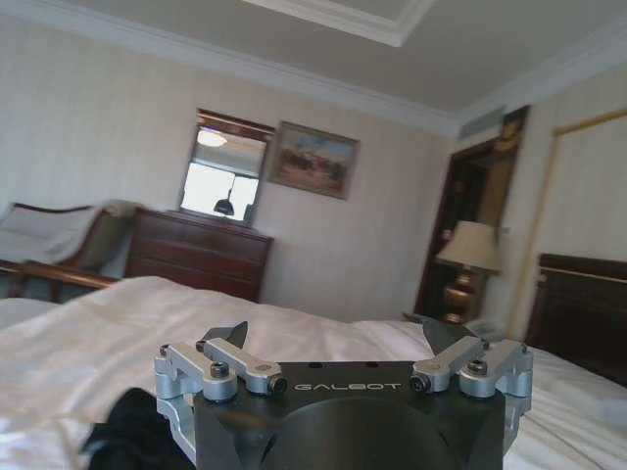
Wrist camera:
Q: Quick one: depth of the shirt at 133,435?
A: 53 centimetres
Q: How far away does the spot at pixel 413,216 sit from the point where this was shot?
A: 388 centimetres
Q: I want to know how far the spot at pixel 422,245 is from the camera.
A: 390 centimetres
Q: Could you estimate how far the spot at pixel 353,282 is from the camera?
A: 383 centimetres
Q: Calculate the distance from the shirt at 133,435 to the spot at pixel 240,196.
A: 321 centimetres
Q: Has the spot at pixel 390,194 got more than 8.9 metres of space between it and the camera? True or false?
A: False
